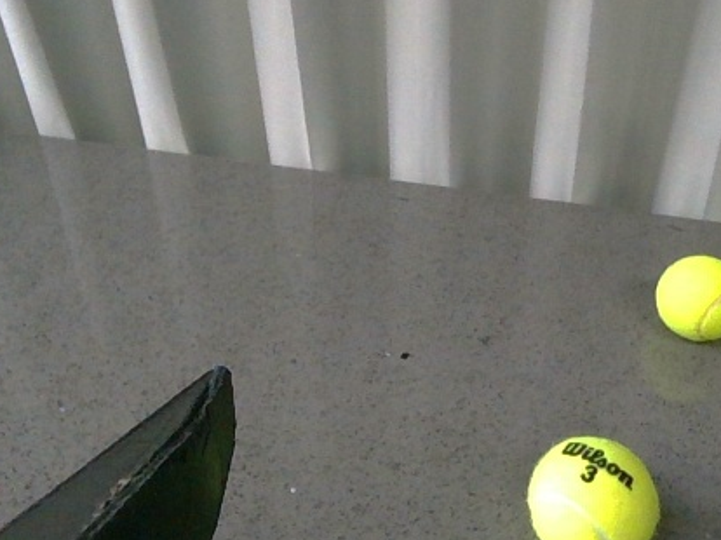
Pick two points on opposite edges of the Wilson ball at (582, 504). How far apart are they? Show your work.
True size ≈ 6.8 cm
Edges: (528, 504), (659, 504)
Size in pixels = 659 - 528 = 131 px
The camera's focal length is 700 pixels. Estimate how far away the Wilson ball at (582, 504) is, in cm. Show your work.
Distance from the camera = focal length × true size / size in pixels = 700 × 6.8 / 131 = 36.3 cm
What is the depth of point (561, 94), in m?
0.685
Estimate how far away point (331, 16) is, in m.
0.696
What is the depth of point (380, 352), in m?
0.525
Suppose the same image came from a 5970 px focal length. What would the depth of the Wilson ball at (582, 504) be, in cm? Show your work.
Distance from the camera = focal length × true size / size in pixels = 5970 × 6.8 / 131 = 309.9 cm
